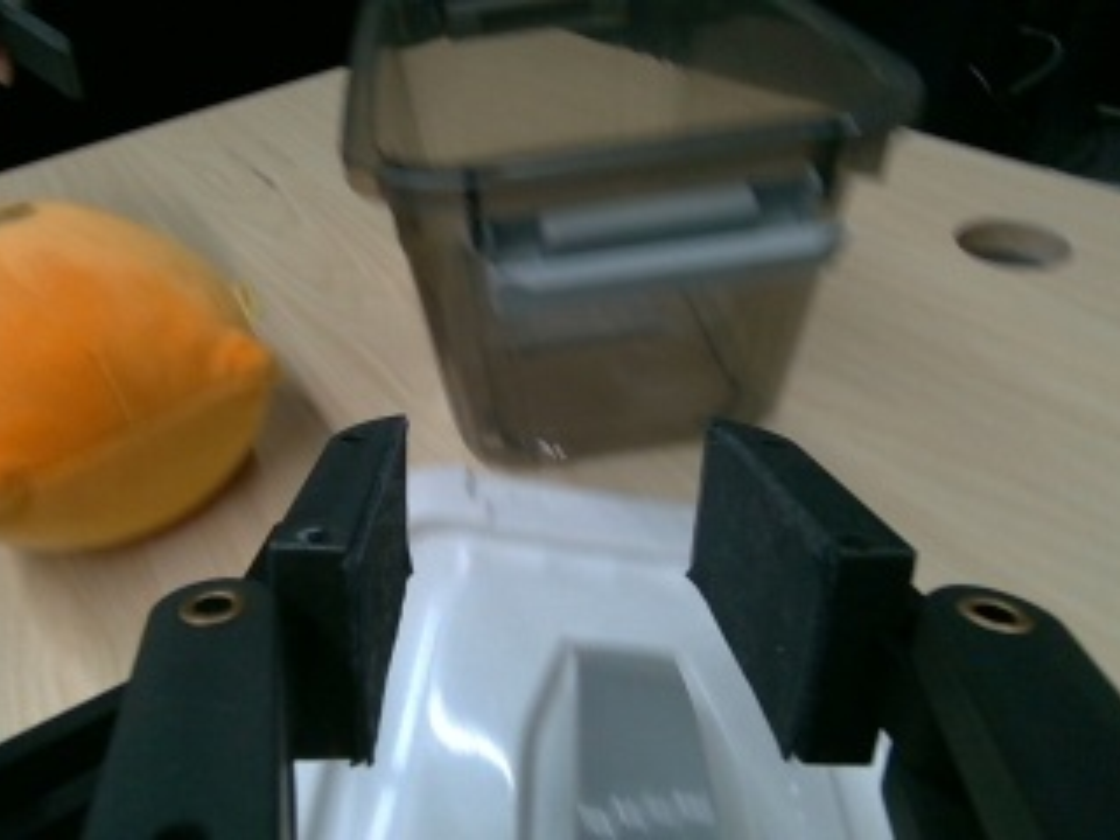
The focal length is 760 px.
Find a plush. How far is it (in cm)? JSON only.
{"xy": [75, 372], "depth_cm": 23.2}
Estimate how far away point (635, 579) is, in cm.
21.5
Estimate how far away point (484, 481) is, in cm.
23.6
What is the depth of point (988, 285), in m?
0.347
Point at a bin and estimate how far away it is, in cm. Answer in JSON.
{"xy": [607, 148], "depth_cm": 19.9}
